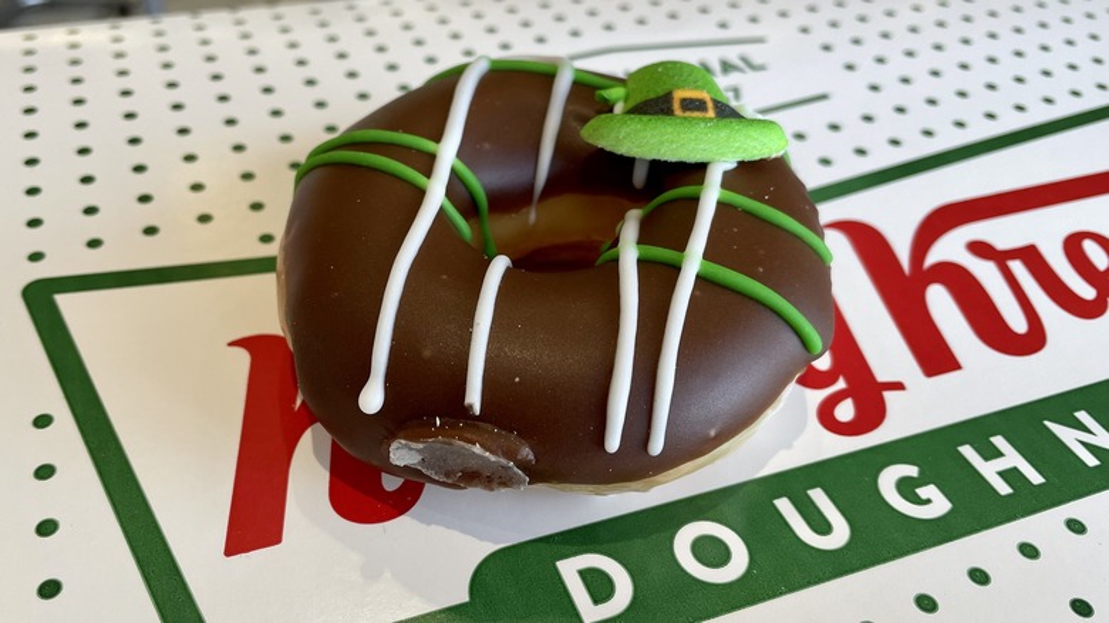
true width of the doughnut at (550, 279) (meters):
0.09
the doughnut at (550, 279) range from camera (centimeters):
24
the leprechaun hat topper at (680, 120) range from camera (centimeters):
25
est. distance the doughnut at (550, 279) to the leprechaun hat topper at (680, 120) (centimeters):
4
